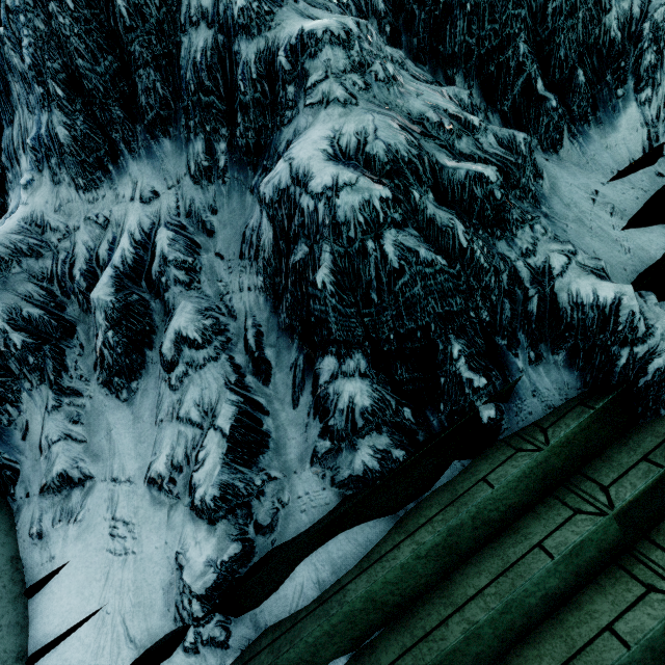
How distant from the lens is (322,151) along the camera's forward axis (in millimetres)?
1005

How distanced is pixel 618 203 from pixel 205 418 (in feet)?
6.24

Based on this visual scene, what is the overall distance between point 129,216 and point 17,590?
149cm

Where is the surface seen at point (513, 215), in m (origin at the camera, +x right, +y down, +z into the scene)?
(0.63, -0.41, 1.16)

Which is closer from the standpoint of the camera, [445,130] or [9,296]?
[445,130]

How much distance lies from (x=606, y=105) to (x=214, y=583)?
252 centimetres

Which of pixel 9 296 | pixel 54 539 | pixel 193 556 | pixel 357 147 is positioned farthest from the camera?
pixel 9 296

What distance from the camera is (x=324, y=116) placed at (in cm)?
109

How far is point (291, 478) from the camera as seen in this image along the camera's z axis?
3.84ft

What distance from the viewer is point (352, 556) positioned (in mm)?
1086

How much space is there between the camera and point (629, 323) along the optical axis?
1.06 metres

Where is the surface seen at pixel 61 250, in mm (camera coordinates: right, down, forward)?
(-1194, -360, 1467)

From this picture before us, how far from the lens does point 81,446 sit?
1.33 meters

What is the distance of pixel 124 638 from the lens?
1085mm

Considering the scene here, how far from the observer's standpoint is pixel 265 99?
4.00 ft

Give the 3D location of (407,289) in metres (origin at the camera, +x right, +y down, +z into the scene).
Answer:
(0.23, -0.13, 1.00)

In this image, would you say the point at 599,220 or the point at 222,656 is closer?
the point at 222,656

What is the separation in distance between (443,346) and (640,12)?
1.79m

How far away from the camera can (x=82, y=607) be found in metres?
1.15

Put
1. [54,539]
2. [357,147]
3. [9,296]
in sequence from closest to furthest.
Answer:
[357,147]
[54,539]
[9,296]

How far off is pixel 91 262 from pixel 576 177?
2.13 m

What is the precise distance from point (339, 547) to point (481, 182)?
129 centimetres
